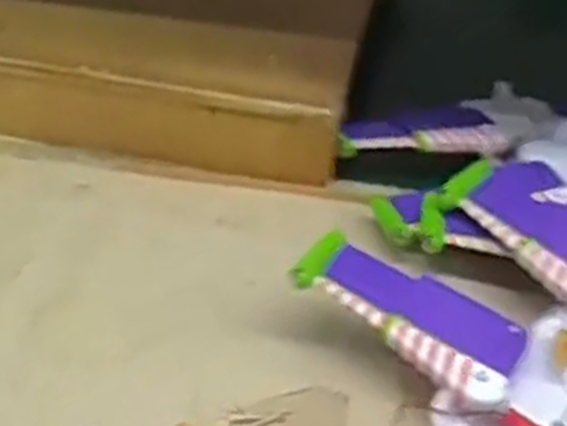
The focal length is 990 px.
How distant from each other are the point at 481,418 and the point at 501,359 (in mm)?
34

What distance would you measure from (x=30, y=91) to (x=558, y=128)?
352 mm

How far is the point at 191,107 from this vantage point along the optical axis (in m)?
0.64

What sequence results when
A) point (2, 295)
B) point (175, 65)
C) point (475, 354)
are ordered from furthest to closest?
point (175, 65) > point (2, 295) > point (475, 354)

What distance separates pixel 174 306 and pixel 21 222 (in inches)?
4.65

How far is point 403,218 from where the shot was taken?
1.956ft

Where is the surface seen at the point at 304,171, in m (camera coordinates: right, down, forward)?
(0.014, -0.027, 0.647)

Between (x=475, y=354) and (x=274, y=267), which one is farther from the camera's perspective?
(x=274, y=267)

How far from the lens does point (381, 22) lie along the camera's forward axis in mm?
938

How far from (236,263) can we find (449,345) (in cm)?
14.9

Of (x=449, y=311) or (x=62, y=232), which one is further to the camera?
(x=62, y=232)

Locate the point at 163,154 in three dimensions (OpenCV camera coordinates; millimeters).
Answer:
(-80, -39, 656)

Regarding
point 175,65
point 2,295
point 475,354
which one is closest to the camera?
point 475,354

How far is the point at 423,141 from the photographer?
2.157 ft

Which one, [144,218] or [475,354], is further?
[144,218]

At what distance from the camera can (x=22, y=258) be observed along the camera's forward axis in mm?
583

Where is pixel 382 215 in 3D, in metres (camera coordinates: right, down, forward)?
(0.060, 0.002, 0.597)

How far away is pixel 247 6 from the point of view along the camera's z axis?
0.78m

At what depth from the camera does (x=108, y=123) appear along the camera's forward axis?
65.1 cm

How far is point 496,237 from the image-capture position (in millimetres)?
559

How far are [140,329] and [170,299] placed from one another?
0.092 feet

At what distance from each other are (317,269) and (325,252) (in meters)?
0.01

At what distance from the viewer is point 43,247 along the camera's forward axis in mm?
590
